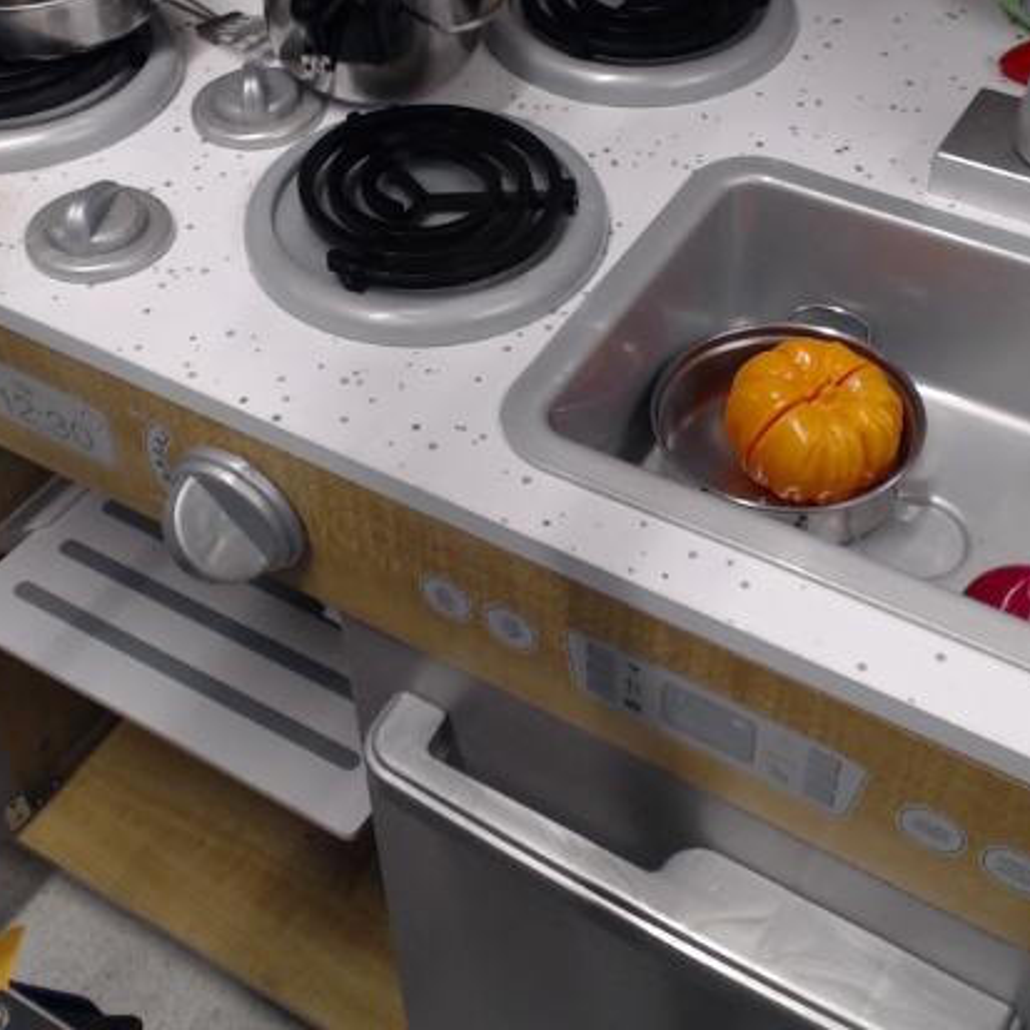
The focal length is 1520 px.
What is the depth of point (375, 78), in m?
0.573
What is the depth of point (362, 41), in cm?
54.3
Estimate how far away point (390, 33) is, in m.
0.553
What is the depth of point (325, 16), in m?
0.516
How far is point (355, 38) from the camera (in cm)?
54.2
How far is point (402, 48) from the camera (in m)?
0.587
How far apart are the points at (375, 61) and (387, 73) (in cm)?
1.0
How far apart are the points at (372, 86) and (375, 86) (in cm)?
0.1
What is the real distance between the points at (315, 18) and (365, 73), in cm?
5.7
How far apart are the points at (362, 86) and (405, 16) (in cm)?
3.1
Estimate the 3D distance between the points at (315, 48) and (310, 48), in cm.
0.2
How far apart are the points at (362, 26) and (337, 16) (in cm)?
2.2
